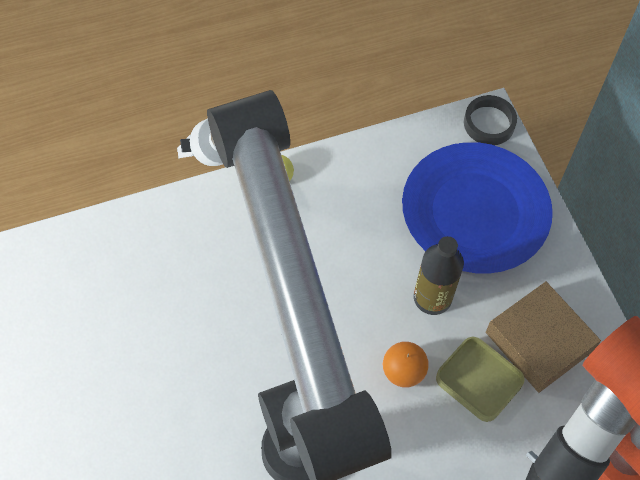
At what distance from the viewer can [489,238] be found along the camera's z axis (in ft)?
6.296

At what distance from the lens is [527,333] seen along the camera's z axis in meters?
1.791

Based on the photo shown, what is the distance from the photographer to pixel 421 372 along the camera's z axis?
1747 mm

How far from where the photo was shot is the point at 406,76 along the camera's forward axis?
2.940 meters

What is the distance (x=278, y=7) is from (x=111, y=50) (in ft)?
1.540

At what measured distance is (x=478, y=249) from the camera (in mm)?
1908

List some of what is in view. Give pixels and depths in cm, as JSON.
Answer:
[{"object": "tray", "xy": [480, 379], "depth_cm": 179.8}]

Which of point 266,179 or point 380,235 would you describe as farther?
point 380,235

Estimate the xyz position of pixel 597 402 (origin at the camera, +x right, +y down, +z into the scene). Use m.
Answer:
(0.319, 0.187, 1.273)

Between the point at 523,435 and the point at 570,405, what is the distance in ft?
0.313

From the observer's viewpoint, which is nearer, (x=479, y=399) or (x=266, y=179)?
(x=266, y=179)

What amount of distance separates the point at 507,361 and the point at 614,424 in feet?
1.747

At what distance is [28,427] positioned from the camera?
1739mm

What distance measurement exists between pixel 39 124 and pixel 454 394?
1514 millimetres

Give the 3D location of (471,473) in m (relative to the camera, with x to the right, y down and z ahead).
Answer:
(0.237, 0.365, 1.728)

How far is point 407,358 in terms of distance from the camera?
1.742 m

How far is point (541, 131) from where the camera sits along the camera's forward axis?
2.872 metres

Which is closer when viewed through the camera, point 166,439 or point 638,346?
point 638,346
